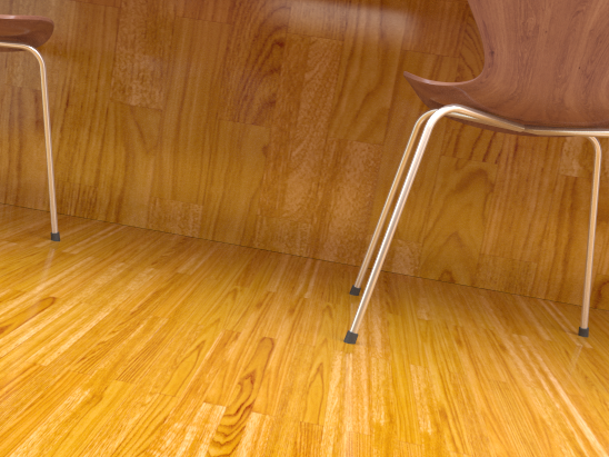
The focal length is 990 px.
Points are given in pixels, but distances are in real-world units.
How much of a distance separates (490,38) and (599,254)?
31.9 inches

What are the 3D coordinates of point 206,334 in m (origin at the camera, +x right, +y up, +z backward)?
(-0.14, -0.15, -1.35)

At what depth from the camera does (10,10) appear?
2.08m

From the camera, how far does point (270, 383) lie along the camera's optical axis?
1178 millimetres

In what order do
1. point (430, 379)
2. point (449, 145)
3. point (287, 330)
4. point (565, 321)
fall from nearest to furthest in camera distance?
point (430, 379) → point (287, 330) → point (565, 321) → point (449, 145)

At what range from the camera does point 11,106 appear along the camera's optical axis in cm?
210

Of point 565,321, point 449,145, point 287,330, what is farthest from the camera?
point 449,145

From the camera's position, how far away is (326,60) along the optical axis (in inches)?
80.8

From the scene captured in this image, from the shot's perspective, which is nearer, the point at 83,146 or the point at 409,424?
the point at 409,424

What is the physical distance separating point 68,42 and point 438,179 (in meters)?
0.83

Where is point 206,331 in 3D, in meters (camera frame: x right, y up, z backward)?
(-0.14, -0.14, -1.36)

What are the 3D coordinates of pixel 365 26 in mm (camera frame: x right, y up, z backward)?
(120, 408, -2036)

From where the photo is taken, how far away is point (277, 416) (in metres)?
1.06

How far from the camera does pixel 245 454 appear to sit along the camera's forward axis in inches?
36.9

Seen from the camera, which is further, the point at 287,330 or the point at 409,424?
the point at 287,330

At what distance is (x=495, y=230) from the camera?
207cm

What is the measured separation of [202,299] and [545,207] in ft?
2.75

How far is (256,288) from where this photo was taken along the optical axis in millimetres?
1704

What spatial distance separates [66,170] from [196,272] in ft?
1.74

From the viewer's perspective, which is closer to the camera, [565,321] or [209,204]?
[565,321]

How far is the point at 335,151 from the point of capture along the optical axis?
6.80 feet

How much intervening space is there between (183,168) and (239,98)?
189 millimetres

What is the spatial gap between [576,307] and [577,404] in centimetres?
76
